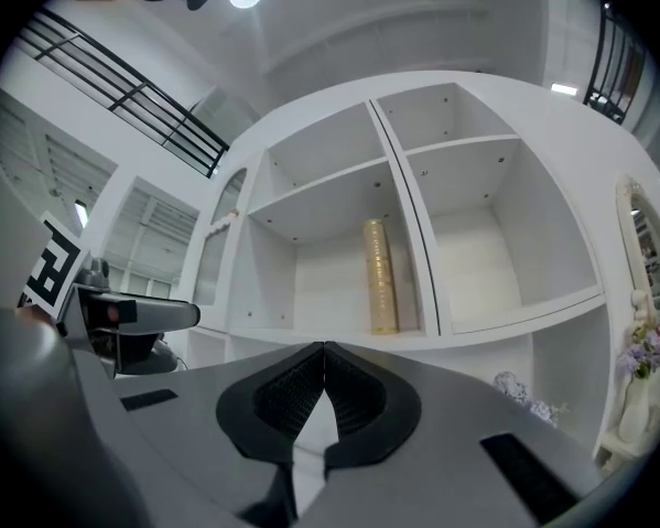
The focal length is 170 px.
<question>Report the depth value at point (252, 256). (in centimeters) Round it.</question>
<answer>I'd say 44 cm.</answer>
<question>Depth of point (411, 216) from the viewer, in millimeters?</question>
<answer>The camera is 229 mm from point (411, 216).</answer>
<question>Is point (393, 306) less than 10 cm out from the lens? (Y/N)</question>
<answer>N</answer>
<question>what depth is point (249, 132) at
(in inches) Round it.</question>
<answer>Approximately 69 in.</answer>
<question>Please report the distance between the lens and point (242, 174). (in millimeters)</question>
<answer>547 mm from the camera.</answer>
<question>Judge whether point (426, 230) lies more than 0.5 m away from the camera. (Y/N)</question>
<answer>N</answer>
